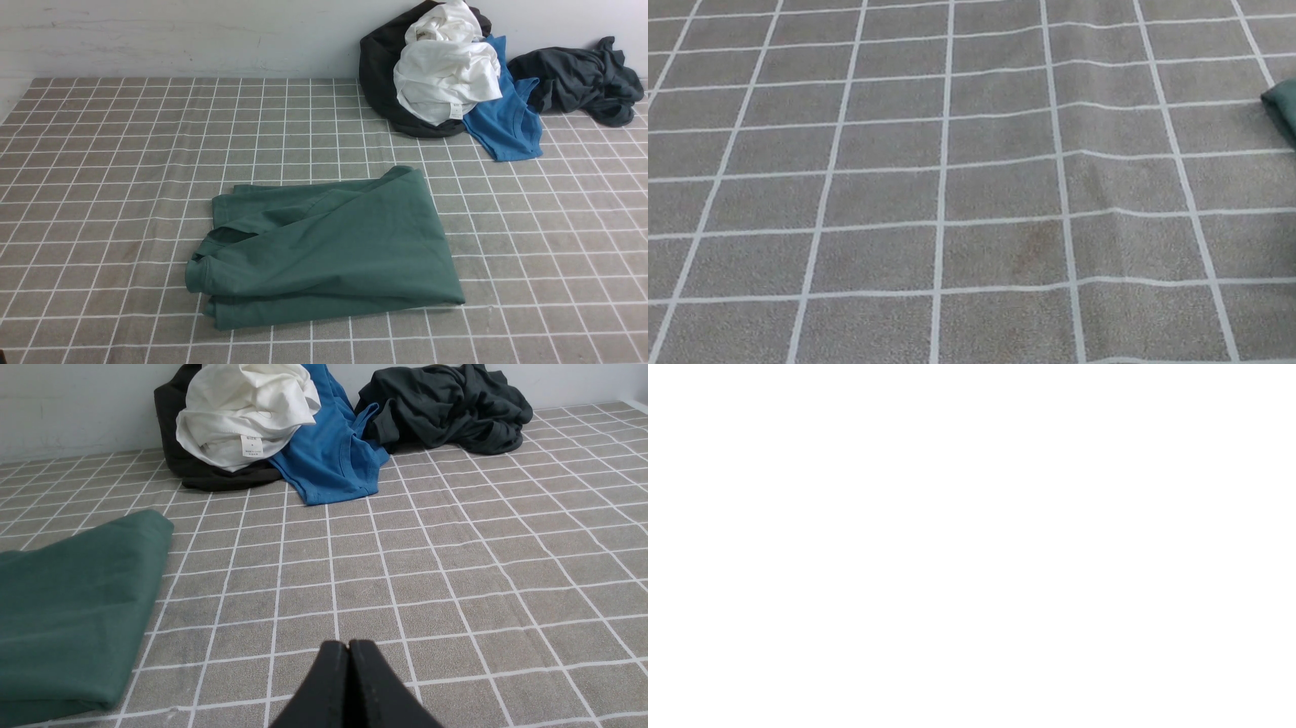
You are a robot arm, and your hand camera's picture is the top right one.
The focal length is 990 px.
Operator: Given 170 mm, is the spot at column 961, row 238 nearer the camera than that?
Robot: nope
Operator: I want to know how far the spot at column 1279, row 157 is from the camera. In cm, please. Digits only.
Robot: 40.6
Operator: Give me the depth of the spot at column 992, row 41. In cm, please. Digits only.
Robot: 50.7
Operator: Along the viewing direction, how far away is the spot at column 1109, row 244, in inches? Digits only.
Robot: 14.3
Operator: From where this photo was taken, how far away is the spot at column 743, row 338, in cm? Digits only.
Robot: 33.5
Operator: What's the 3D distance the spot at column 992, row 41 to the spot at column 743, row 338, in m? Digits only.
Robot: 0.230
